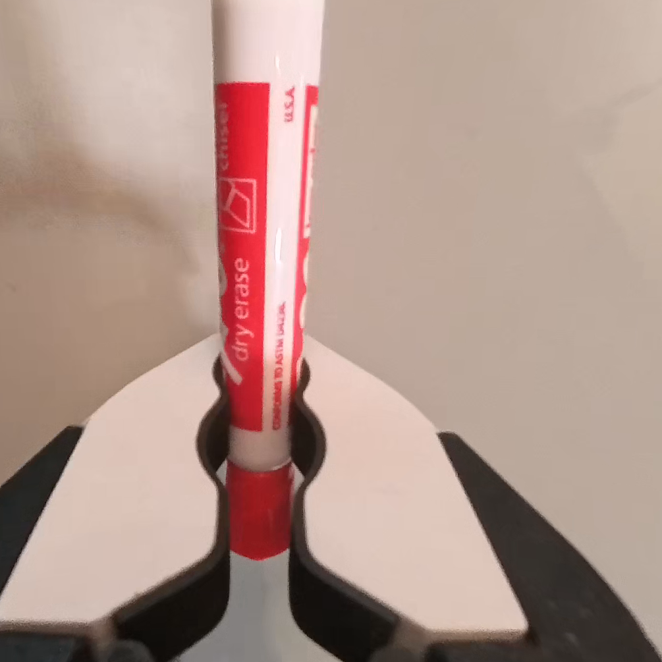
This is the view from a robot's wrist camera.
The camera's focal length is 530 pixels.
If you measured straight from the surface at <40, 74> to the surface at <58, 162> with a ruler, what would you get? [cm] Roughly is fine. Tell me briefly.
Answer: 4 cm or so.
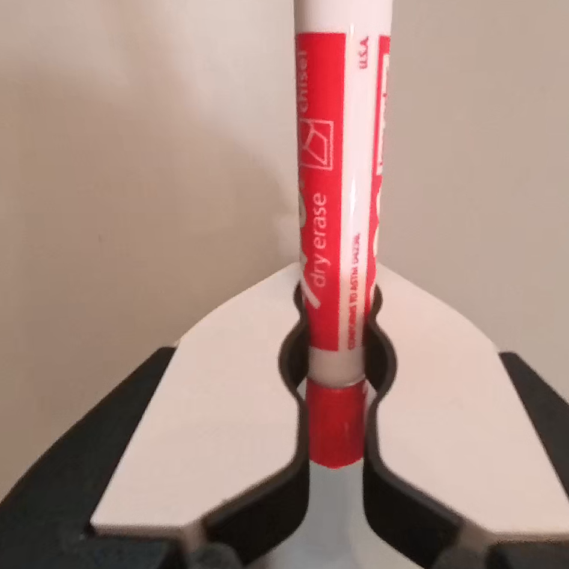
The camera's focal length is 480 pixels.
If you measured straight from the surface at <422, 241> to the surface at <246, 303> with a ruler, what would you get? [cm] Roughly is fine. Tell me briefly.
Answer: 10 cm or so.
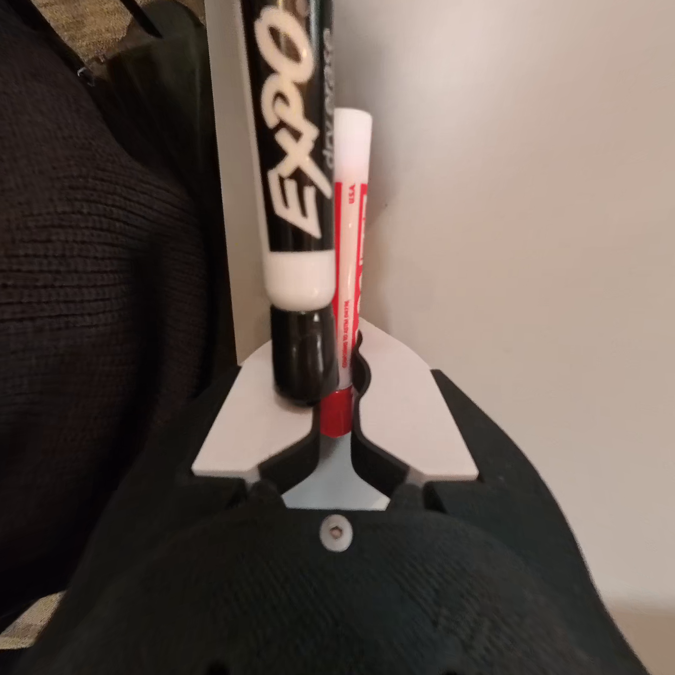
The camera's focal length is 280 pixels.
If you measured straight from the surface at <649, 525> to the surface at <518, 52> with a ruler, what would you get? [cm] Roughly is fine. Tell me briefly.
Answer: 24 cm or so.
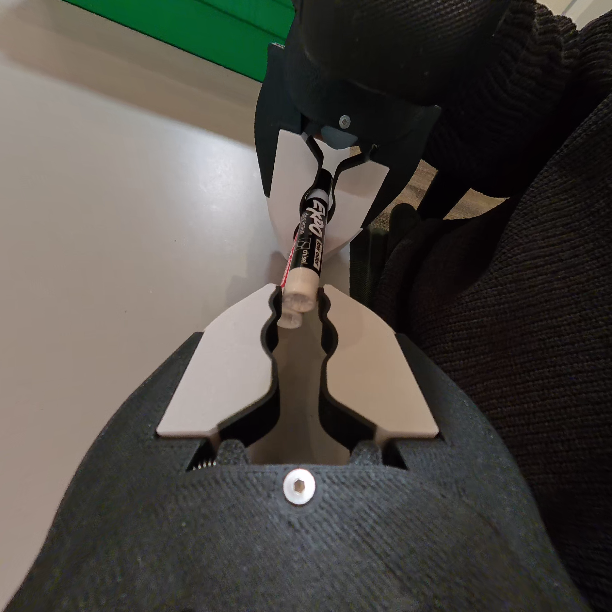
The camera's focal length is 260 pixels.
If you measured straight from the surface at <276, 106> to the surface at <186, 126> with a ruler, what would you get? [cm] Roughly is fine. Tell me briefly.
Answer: 18 cm or so.
